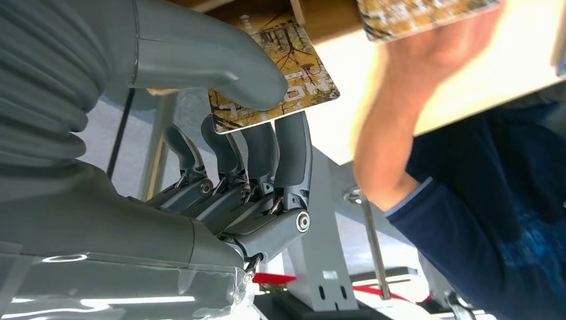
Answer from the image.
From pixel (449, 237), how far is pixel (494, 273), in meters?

0.077 m.

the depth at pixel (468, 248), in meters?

0.411 m.

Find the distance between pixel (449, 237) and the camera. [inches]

16.3 in.

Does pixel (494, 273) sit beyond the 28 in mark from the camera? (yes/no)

No.

